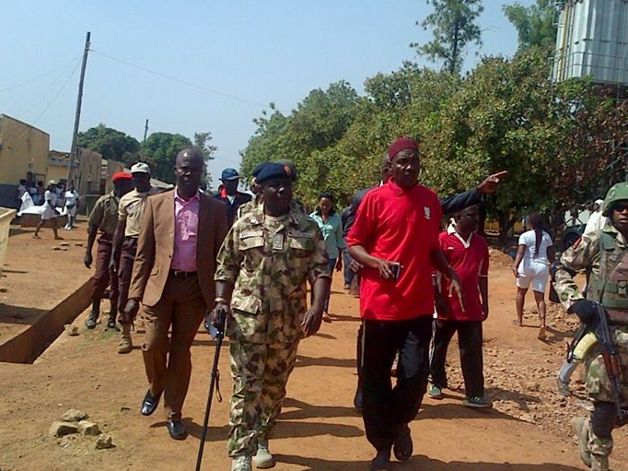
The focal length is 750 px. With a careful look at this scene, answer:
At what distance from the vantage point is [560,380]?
6139 millimetres

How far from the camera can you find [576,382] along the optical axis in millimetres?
8137

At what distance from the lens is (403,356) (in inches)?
165

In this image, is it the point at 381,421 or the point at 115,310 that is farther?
the point at 115,310

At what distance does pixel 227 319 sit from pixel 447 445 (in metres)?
1.83

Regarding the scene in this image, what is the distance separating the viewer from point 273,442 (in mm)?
4939

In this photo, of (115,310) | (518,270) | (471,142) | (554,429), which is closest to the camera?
(554,429)

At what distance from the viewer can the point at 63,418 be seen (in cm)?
524

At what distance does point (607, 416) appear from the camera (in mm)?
4105

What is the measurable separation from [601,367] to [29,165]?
130 feet

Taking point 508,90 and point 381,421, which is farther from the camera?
point 508,90

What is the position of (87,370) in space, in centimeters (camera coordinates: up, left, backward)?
(-121, 204, -681)

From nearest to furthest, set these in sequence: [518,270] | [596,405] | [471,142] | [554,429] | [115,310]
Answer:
[596,405] → [554,429] → [115,310] → [518,270] → [471,142]

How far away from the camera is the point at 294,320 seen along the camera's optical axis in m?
4.30

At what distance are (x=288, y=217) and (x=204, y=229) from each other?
0.85 m

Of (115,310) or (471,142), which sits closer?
(115,310)

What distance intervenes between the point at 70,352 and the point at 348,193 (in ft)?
59.1

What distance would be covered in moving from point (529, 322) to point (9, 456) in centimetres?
894

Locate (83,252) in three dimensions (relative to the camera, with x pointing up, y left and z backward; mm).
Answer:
(-432, 5876, -19454)

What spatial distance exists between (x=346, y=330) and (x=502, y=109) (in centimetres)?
1196

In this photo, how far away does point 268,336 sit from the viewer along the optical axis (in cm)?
422

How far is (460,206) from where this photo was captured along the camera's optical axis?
509cm

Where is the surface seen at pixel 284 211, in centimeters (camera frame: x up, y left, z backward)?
(14, 16, -432)
